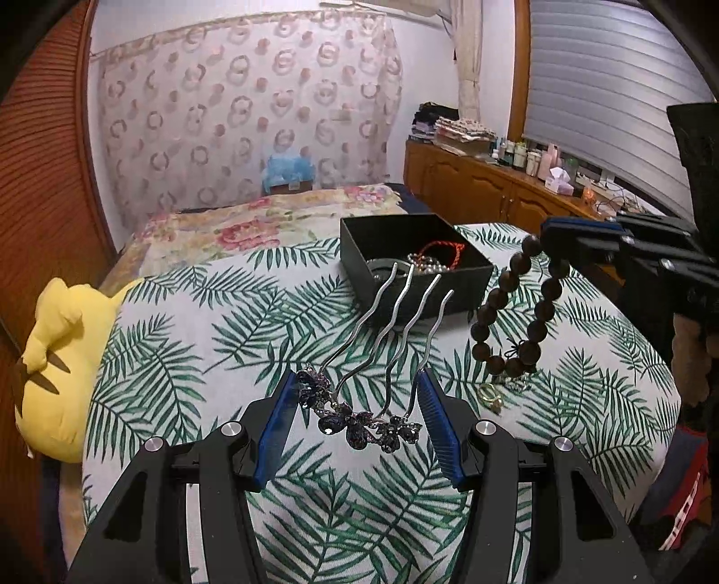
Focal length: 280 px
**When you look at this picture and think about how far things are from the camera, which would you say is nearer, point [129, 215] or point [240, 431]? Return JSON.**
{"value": "point [240, 431]"}

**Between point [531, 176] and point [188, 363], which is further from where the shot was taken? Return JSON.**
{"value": "point [531, 176]"}

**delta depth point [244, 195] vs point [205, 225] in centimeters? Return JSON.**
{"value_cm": 74.1}

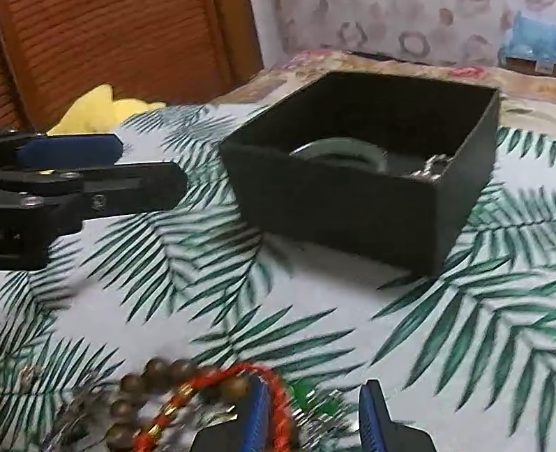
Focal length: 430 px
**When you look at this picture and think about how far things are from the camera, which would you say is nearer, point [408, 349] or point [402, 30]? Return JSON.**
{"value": "point [408, 349]"}

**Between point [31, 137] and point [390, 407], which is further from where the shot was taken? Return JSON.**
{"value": "point [31, 137]"}

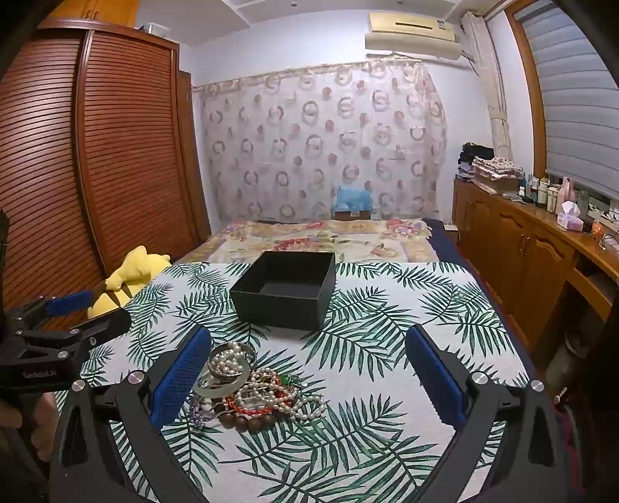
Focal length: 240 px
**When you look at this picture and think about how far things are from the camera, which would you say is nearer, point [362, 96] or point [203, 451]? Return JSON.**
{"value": "point [203, 451]"}

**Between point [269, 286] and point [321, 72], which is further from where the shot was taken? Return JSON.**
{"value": "point [321, 72]"}

